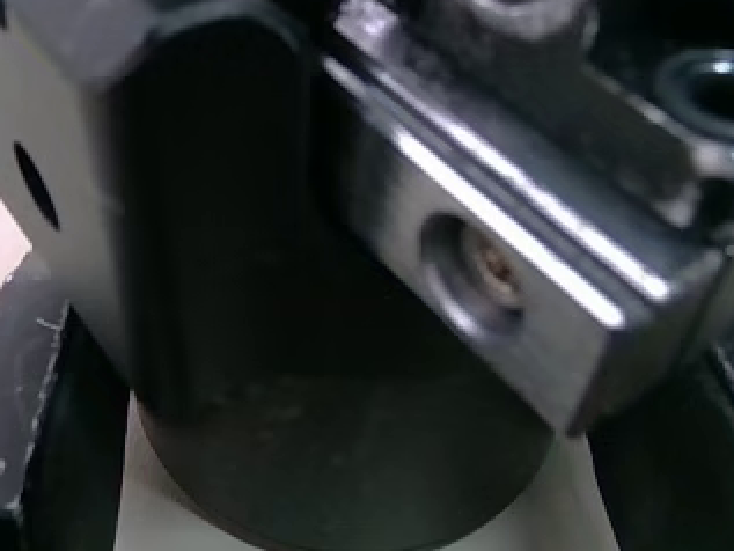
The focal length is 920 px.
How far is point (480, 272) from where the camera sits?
2.13 inches

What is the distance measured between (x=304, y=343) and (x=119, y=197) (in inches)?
0.75

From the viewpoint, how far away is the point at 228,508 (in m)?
0.09

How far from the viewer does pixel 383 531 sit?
0.290 ft

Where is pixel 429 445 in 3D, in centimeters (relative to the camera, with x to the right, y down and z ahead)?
(0.5, 1.4, 7.9)

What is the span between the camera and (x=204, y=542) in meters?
0.09

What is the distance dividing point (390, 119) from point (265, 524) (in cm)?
4.8

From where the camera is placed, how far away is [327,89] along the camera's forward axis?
0.05 meters

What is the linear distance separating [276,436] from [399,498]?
0.044 feet

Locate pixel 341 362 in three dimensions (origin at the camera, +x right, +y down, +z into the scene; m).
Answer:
(-0.002, 0.006, 0.069)

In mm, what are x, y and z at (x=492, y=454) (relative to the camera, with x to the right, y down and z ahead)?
(11, 15, 82)

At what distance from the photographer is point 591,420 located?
0.174ft

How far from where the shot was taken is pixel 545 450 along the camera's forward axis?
96 millimetres

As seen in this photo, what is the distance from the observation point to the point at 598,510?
0.10 meters

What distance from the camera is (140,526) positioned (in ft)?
0.30
